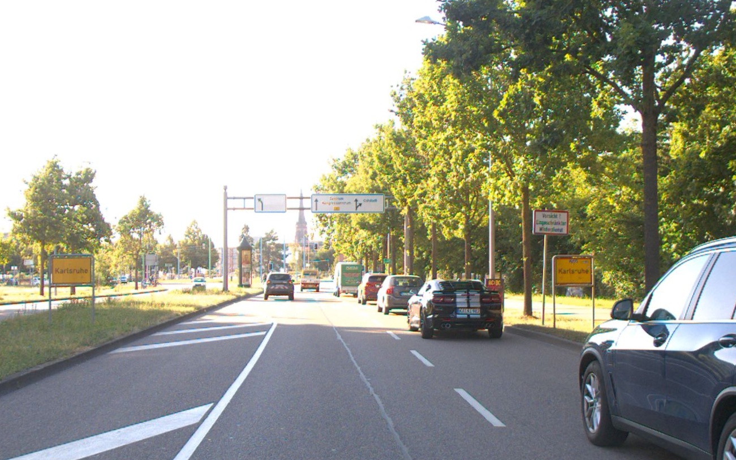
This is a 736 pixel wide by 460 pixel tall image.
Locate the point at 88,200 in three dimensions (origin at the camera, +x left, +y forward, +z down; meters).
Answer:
(23.11, 75.15, -2.32)

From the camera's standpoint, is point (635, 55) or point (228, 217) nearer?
point (635, 55)

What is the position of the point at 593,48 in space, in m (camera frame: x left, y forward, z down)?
(-4.30, 17.64, -3.28)

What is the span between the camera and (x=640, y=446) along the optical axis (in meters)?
7.61

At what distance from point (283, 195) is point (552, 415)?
52.8 metres

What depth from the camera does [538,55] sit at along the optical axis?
19215mm

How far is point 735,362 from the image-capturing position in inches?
223

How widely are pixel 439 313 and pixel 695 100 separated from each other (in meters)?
7.36

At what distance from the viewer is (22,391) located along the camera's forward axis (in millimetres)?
11355

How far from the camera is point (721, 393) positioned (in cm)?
590

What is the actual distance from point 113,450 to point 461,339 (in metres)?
13.8

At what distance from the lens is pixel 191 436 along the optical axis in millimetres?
8422

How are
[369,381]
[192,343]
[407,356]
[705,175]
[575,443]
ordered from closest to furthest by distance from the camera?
[575,443], [369,381], [407,356], [192,343], [705,175]

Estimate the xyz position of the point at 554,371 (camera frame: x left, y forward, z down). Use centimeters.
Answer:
(-291, 1430, 211)

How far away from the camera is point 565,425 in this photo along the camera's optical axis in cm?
931

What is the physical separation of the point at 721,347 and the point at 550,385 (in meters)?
6.81

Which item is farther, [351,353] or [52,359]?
[351,353]

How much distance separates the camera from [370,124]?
57.2 meters

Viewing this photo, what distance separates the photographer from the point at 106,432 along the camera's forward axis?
28.2 feet

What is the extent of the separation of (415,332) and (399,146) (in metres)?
24.8

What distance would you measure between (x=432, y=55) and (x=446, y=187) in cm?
1787

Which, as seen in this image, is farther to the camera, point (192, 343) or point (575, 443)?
point (192, 343)

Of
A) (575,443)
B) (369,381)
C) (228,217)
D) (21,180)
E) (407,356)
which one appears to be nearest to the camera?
(575,443)
